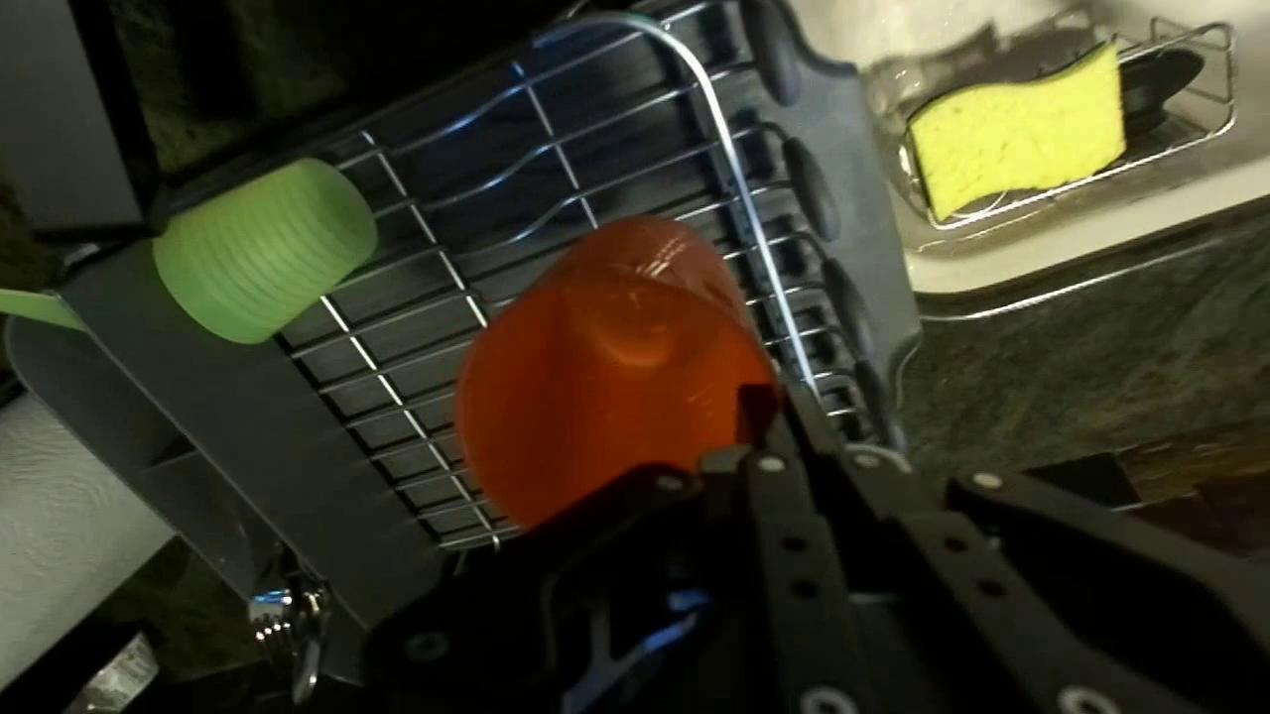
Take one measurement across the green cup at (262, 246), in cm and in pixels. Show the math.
Real span ≈ 10.3 cm
Edges: (180, 307), (351, 182)
Span in pixels = √((351 - 180)² + (307 - 182)²) = 212 px
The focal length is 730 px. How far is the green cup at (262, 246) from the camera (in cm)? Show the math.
Distance from the camera = focal length × real span / span in pixels = 730 × 10.3 / 212 = 35.5 cm
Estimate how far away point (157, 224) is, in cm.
24.4
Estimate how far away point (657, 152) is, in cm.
38.5
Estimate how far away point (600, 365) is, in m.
0.225
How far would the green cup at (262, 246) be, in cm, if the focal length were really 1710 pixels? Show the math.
Distance from the camera = focal length × real span / span in pixels = 1710 × 10.3 / 212 = 83.1 cm
